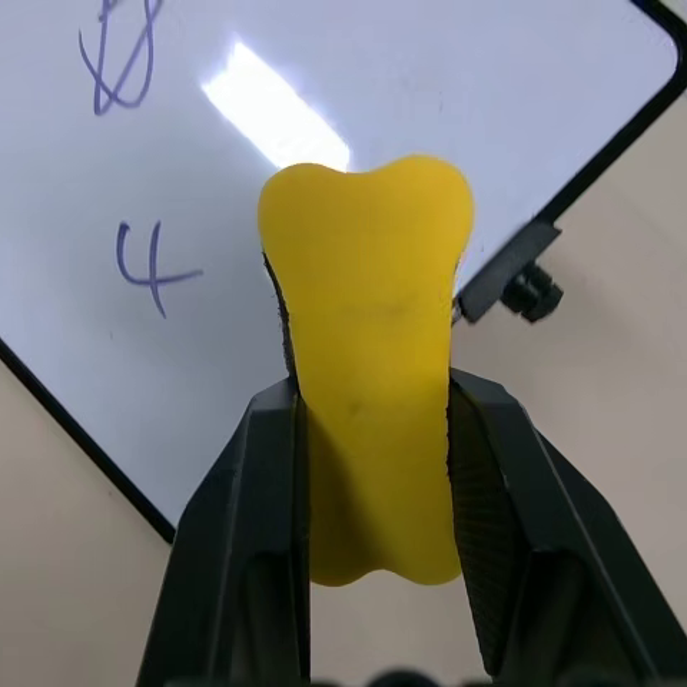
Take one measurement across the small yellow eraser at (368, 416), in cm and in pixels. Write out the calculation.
Actual size ≈ 6.4 cm
Endpoints: (365, 174), (371, 570)
Size in pixels = sqrt((371 - 365)^2 + (570 - 174)^2) = 396 px
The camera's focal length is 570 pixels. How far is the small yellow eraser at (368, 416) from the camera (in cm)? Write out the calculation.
Distance from the camera = focal length * actual size / size in pixels = 570 * 6.4 / 396 = 9.2 cm
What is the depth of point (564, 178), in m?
0.15
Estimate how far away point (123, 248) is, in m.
0.17
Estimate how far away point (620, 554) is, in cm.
6.2
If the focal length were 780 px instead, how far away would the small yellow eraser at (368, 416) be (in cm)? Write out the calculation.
Distance from the camera = focal length * actual size / size in pixels = 780 * 6.4 / 396 = 12.6 cm
